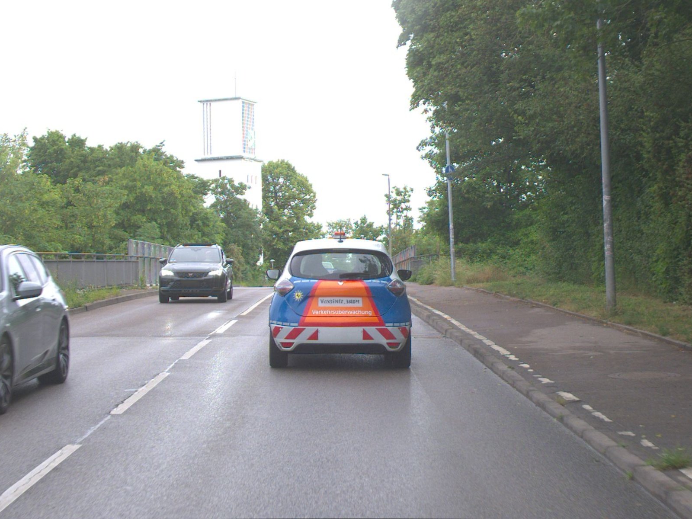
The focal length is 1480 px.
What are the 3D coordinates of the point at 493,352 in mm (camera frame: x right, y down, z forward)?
(1894, 1188, 19031)

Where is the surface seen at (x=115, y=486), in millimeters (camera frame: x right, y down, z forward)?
(-1417, 1386, 9099)

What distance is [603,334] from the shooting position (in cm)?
2153

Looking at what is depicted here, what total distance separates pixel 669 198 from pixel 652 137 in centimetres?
352

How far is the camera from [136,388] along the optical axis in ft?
50.5

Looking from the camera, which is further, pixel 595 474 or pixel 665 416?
pixel 665 416

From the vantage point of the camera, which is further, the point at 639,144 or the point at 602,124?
the point at 639,144

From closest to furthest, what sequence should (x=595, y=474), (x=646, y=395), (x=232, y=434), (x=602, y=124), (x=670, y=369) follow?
1. (x=595, y=474)
2. (x=232, y=434)
3. (x=646, y=395)
4. (x=670, y=369)
5. (x=602, y=124)

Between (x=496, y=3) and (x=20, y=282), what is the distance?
20832 millimetres

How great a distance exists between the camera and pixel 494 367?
1801cm

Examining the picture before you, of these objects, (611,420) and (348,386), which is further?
(348,386)

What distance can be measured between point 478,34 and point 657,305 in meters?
14.0

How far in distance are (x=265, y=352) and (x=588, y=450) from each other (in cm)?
958

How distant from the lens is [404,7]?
4211 centimetres

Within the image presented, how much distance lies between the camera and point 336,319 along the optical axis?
1673 centimetres

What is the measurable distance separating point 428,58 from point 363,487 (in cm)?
3052

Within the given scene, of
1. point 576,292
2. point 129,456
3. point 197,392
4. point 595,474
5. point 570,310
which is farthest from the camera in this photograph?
point 576,292

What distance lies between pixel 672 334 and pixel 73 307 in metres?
8.34

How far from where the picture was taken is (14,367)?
43.7 ft

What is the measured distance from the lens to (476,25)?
38615 mm

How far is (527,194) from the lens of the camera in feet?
212

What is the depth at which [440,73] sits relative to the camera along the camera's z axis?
39.4 m

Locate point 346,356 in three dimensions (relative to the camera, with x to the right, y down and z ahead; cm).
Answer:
(1, 110, 1696)
